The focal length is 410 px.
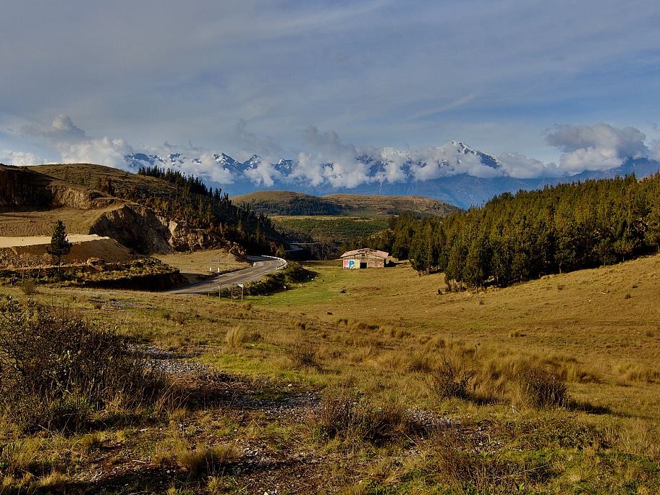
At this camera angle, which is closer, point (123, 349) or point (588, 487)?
point (588, 487)

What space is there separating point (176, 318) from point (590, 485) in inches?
703

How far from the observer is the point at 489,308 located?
42073mm

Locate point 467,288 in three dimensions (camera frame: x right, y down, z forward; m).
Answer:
(20.40, 6.10, 60.36)

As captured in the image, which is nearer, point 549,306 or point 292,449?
point 292,449

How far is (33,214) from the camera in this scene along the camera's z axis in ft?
234

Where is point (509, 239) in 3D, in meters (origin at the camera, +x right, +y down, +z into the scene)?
(27.27, -1.11, 61.55)

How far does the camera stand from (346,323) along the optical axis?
30065 millimetres

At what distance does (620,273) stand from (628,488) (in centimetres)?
5145

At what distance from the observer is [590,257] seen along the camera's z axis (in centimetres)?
5805

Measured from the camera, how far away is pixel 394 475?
17.1 ft

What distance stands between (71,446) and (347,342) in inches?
569

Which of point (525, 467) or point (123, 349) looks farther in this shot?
point (123, 349)

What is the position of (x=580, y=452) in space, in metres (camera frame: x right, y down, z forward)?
(3.72, 3.05, 5.96)

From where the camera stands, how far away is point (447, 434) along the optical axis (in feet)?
20.3

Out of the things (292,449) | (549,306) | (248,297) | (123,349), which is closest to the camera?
(292,449)

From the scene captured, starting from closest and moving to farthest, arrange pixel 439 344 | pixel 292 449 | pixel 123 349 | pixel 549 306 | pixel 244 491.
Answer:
pixel 244 491, pixel 292 449, pixel 123 349, pixel 439 344, pixel 549 306

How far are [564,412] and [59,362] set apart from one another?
9402 millimetres

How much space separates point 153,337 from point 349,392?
29.9 ft

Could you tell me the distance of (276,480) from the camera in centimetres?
520

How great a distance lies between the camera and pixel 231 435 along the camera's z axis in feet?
21.6

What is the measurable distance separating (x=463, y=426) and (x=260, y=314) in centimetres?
2208

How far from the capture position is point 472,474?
5075 mm
